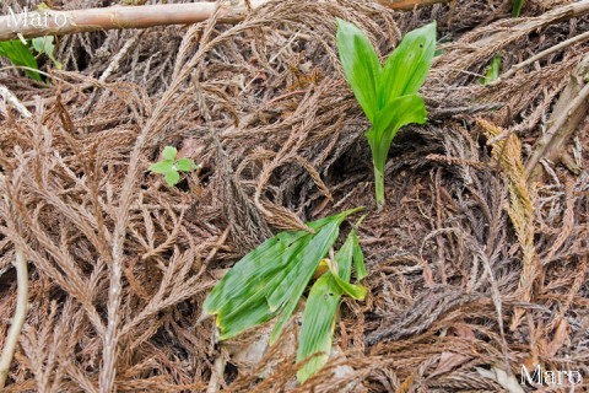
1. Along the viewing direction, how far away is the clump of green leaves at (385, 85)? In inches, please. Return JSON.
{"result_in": 27}
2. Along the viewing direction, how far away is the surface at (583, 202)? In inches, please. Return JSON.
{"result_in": 27}
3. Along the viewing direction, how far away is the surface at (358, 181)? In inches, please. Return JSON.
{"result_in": 29}
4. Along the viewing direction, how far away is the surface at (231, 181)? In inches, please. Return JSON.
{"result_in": 26}
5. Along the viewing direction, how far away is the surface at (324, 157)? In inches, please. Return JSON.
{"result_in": 28}
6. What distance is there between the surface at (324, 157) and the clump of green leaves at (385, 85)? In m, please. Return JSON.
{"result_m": 0.09}
